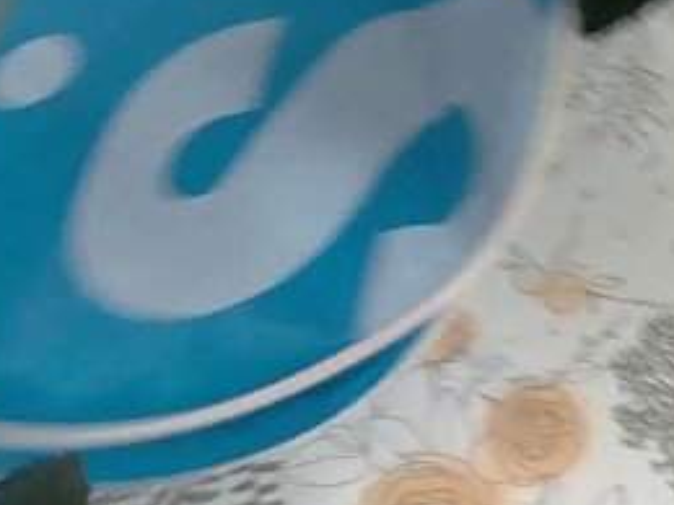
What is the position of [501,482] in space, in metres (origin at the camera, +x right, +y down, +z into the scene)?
(0.045, 0.064, 0.301)

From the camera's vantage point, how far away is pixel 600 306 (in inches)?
12.64

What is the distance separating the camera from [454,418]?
30.7cm

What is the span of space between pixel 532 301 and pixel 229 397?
142mm

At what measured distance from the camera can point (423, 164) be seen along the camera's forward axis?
220mm

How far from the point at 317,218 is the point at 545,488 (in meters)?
0.124

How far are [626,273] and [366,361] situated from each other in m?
0.150

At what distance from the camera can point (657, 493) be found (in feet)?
0.991

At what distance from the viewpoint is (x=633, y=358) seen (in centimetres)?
31.6

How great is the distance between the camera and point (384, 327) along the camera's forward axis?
19.8 centimetres

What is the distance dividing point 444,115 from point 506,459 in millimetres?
119

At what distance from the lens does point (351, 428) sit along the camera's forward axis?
1.001ft

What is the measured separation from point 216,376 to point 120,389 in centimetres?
1.9

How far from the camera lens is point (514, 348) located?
315 millimetres

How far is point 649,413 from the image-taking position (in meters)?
0.310

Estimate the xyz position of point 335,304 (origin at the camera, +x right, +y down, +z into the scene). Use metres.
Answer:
(0.000, 0.010, 0.206)

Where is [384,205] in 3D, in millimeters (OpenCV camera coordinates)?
(10, -9, 217)
